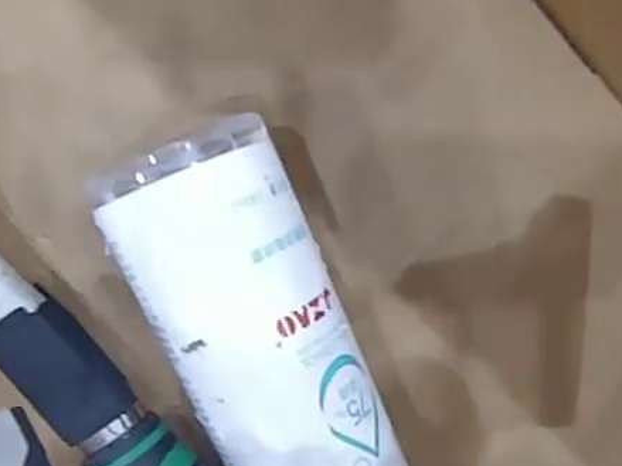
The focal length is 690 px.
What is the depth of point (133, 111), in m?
0.157
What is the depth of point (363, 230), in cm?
17.5
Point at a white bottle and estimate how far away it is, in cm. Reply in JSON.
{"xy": [206, 227], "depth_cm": 13.2}
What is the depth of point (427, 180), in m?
0.174
